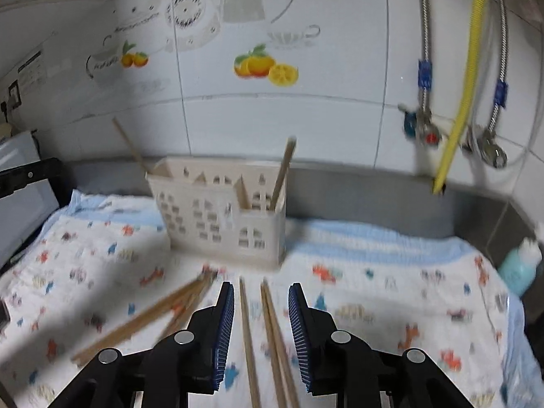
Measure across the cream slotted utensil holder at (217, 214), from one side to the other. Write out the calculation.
Physical span ≈ 14.5 cm
Opposite edges: (212, 256), (218, 159)
Span in the image = sqrt((218 - 212)^2 + (256 - 159)^2) = 97 px
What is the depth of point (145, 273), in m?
0.377
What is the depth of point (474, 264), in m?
0.308
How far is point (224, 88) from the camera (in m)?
0.366
